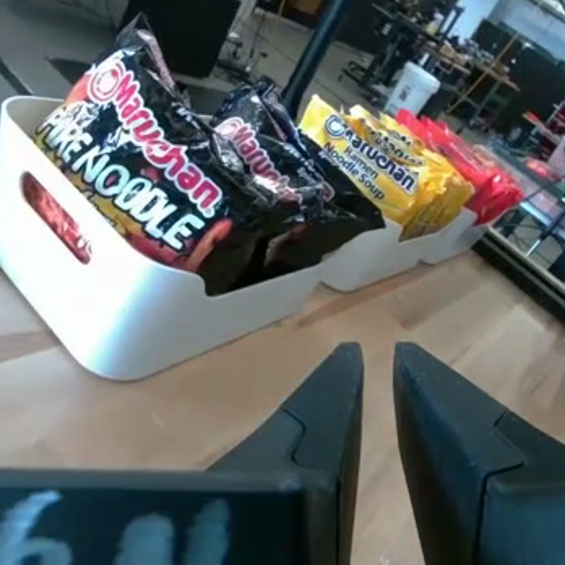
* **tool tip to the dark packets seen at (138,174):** 0.174 m
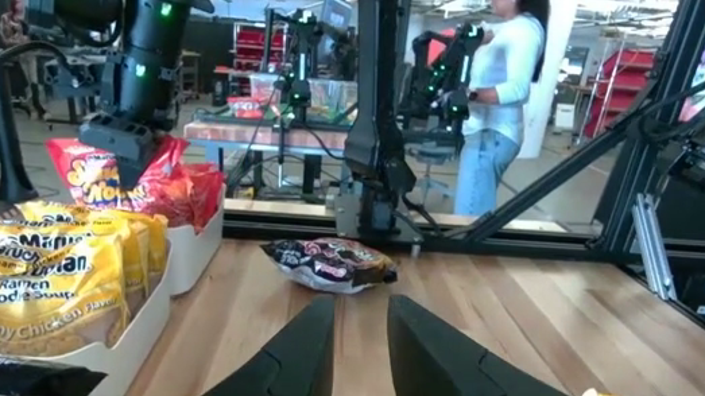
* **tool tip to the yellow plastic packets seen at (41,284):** 0.304 m
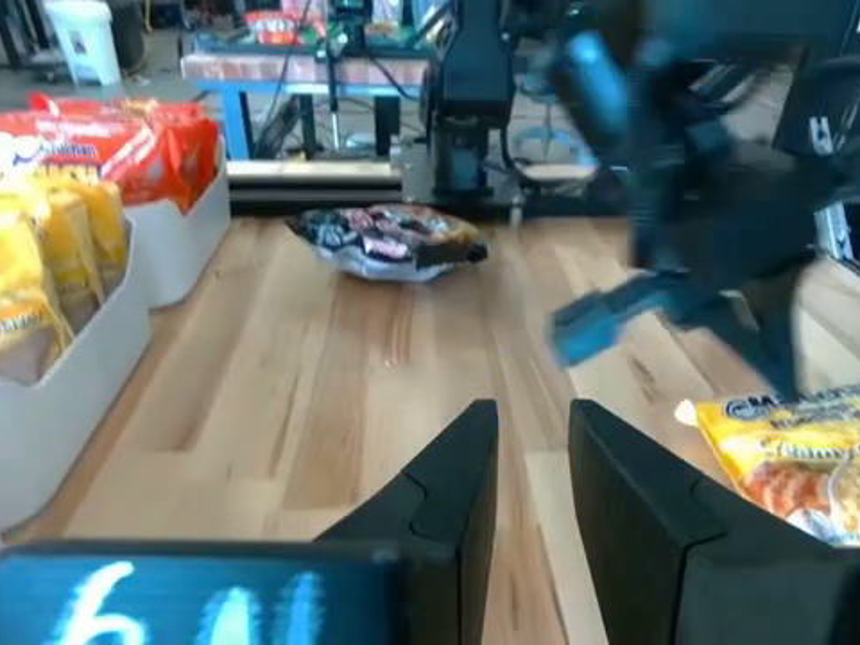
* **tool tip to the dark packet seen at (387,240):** 0.347 m
